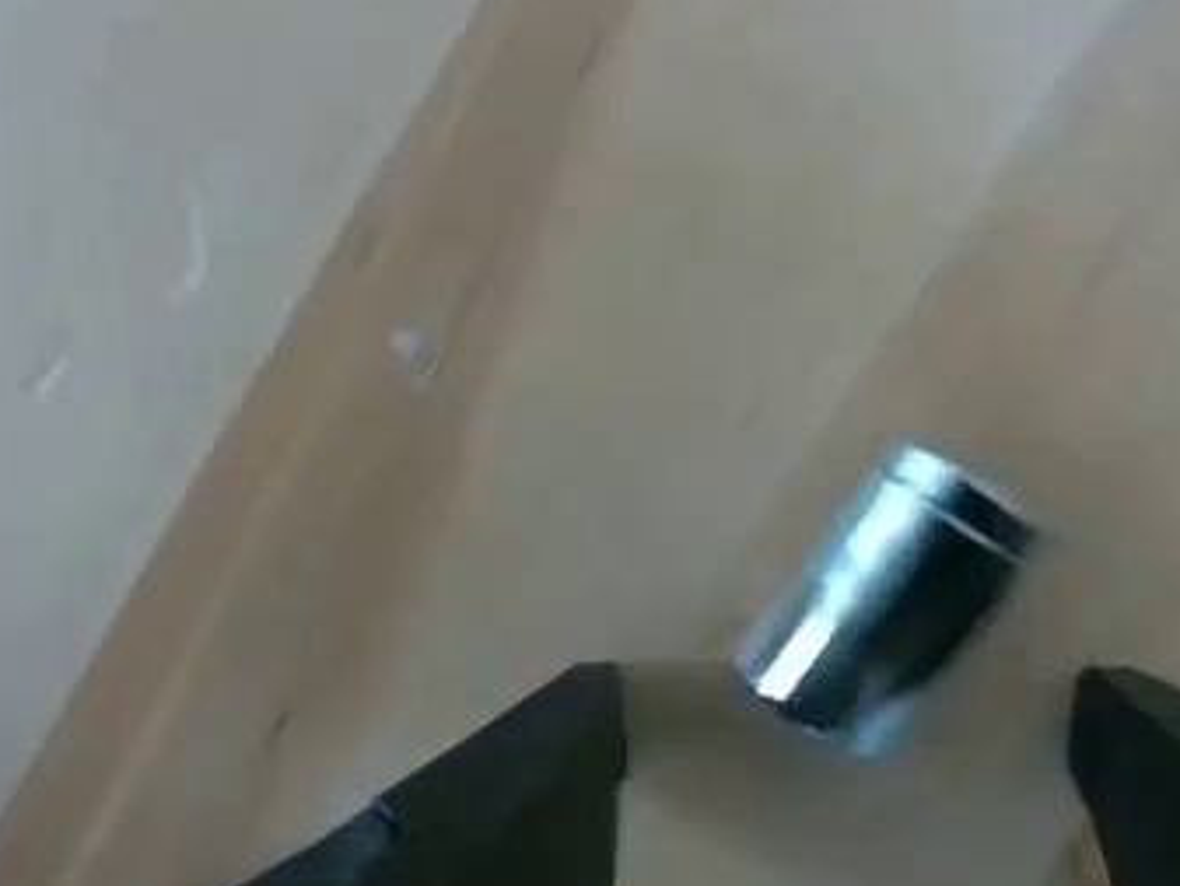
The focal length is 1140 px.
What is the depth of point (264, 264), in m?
0.100
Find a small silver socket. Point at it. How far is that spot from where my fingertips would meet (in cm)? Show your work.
Where the fingertips would meet: at (861, 710), depth ≈ 11.0 cm
Small silver socket: at (877, 586), depth ≈ 10.0 cm
Forward = object depth − fingertip depth = 10.0 − 11.0 = -1.0 cm
Right of the fingertips ≈ 0.1 cm
Down from the fingertips ≈ -1.2 cm
Straight-line distance = √(forward² + right² + down²) = √((-1.0)² + 0.1² + (-1.2)²) = 1.6 cm
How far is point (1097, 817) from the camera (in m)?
0.101
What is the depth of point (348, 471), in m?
0.103
